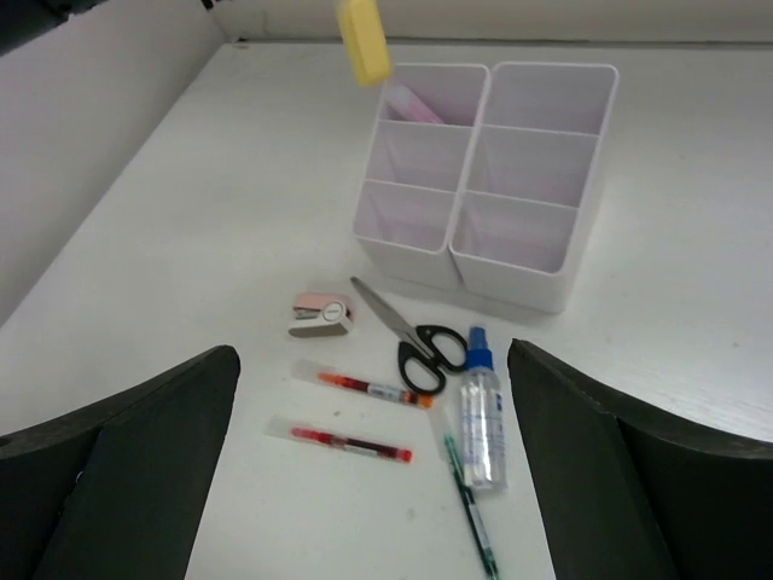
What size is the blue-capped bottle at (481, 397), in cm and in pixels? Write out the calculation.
True span ~ 12.8 cm
Edge pixels: (478, 326), (485, 488)
Span in the image = sqrt((485 - 478)**2 + (488 - 326)**2) = 162 px
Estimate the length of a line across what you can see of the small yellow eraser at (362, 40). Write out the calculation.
True span ~ 2.2 cm
Edge pixels: (345, 45), (383, 35)
Span in the image = sqrt((383 - 345)**2 + (45 - 35)**2) = 39 px
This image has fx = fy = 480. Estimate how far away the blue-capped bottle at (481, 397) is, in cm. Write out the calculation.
Depth = focal length * true span / span in the image = 480 * 12.8 / 162 = 37.9 cm
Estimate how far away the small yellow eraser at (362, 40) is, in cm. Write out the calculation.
Depth = focal length * true span / span in the image = 480 * 2.2 / 39 = 27.1 cm
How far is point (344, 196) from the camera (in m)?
0.56
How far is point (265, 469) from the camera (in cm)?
42.9
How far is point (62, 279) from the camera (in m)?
0.66
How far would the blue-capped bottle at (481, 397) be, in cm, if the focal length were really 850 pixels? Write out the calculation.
Depth = focal length * true span / span in the image = 850 * 12.8 / 162 = 67.2 cm
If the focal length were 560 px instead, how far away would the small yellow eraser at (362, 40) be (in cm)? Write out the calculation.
Depth = focal length * true span / span in the image = 560 * 2.2 / 39 = 31.6 cm
